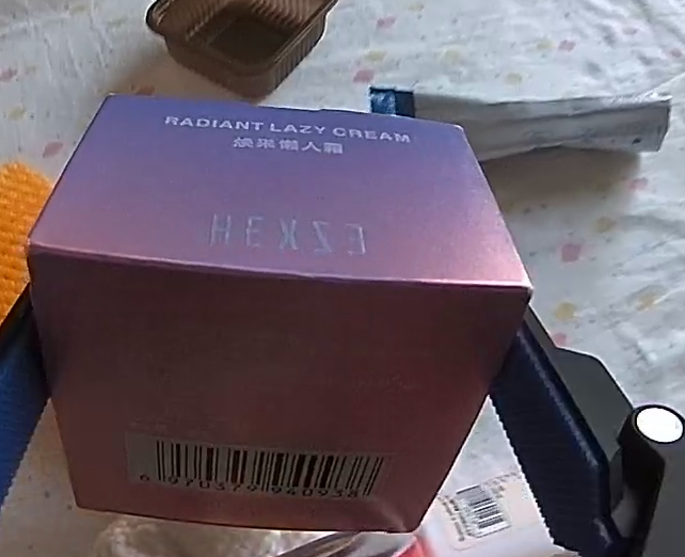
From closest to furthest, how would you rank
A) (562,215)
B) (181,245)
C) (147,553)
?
(181,245), (147,553), (562,215)

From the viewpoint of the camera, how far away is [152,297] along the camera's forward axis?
0.089 metres

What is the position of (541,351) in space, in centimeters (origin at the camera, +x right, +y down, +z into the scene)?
(2.9, 1.2, 9.3)

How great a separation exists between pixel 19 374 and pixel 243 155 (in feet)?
0.163

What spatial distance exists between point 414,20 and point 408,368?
0.787 feet

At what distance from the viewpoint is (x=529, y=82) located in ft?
0.925

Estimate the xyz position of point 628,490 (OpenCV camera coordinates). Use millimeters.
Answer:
(35, 28, 73)

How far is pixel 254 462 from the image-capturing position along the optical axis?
0.378 feet

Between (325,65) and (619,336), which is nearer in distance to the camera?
(619,336)

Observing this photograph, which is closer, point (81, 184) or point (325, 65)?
point (81, 184)

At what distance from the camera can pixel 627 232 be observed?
24.9 cm

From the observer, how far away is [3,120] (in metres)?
0.268

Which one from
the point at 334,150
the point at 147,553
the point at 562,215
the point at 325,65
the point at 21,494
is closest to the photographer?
the point at 334,150

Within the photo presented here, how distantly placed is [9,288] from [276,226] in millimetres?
151

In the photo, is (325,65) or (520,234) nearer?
(520,234)

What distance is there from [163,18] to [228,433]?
217 millimetres

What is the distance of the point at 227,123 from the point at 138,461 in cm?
6.4

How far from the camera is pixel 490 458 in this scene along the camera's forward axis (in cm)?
21.4

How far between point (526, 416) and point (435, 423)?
0.020m

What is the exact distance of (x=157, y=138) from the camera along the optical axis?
4.09 inches

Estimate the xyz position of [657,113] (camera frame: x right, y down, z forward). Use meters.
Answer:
(0.127, -0.058, 0.234)

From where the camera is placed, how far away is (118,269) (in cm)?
8.6

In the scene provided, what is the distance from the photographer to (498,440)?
0.216 metres
